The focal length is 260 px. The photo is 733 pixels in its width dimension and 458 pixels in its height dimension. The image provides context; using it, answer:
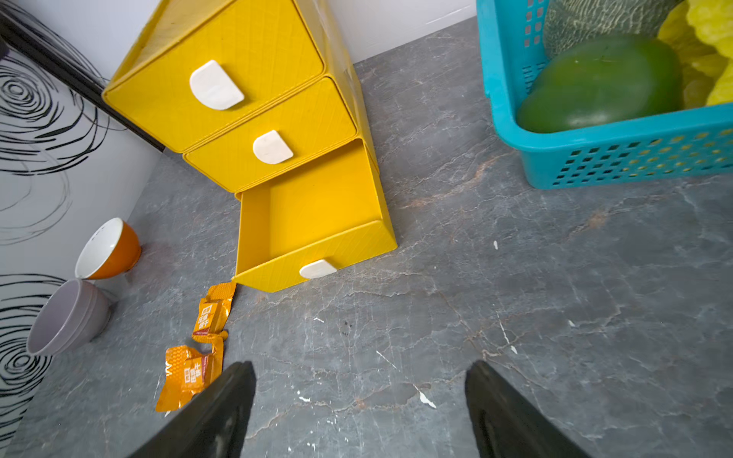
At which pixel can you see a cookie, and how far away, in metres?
[188, 374], 0.315 metres

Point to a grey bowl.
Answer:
(65, 317)

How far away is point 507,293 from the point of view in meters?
0.234

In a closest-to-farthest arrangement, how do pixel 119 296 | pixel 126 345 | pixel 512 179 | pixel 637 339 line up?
pixel 637 339
pixel 512 179
pixel 126 345
pixel 119 296

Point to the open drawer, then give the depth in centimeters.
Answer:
(309, 221), 36.3 centimeters

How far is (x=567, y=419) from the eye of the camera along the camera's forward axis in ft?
0.608

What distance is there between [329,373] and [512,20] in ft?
1.421

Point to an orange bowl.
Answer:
[107, 250]

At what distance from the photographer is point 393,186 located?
338 mm

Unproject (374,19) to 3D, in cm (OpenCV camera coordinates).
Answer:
(2.8, -35.3, 46.4)

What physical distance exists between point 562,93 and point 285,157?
0.261 meters

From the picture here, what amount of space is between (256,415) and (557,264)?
1.097 ft

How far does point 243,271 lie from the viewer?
0.311m

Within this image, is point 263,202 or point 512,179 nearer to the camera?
point 512,179

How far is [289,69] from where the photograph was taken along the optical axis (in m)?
0.223

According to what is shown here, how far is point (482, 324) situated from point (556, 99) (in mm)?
186

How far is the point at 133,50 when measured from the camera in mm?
247

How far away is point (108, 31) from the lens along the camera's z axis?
53.6cm

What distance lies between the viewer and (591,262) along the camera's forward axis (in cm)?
21.9

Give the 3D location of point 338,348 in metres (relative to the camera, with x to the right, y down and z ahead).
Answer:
(-0.022, 0.120, 0.275)

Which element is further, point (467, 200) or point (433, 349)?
point (467, 200)
